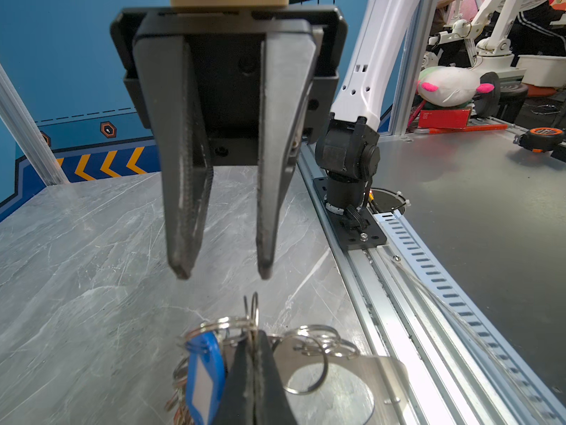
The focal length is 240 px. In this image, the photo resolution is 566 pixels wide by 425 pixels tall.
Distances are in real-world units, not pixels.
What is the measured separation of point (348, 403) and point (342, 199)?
256 mm

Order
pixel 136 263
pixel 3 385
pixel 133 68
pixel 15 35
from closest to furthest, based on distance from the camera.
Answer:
pixel 133 68
pixel 3 385
pixel 136 263
pixel 15 35

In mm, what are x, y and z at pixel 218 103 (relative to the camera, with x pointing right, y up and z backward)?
(-32, 49, -111)

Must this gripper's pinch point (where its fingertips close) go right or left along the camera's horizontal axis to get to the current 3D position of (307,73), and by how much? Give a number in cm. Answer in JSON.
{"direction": "right", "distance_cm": 2.1}

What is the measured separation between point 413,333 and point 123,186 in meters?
0.65

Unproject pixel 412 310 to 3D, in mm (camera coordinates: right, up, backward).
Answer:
(148, -107, -302)

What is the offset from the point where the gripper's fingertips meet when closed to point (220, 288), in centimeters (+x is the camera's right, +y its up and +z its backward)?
(-7.6, -5.0, -23.1)

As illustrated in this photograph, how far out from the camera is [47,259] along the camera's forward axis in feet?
1.23

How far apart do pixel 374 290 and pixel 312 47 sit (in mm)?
297

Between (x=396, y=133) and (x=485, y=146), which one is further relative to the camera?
(x=396, y=133)

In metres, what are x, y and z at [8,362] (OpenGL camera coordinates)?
(-0.329, -0.168, -0.247)

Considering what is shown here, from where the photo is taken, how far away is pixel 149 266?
357 millimetres

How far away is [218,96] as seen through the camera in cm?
10.8

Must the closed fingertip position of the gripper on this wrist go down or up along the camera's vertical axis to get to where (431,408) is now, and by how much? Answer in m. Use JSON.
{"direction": "down", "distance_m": 0.111}

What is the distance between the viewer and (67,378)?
237 millimetres

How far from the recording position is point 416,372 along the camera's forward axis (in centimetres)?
25.1

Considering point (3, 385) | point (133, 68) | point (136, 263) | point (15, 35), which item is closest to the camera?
point (133, 68)

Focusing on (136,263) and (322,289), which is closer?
(322,289)

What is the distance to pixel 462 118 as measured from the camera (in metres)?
0.66

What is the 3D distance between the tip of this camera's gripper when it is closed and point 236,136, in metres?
0.09

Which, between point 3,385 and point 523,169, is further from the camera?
point 523,169

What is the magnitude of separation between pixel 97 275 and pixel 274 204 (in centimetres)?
41.0

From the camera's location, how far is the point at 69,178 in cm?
66.3

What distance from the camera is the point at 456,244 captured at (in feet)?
1.25

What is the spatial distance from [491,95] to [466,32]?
1.534ft

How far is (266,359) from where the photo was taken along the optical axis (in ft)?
0.25

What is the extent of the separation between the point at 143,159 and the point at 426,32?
77.7 centimetres
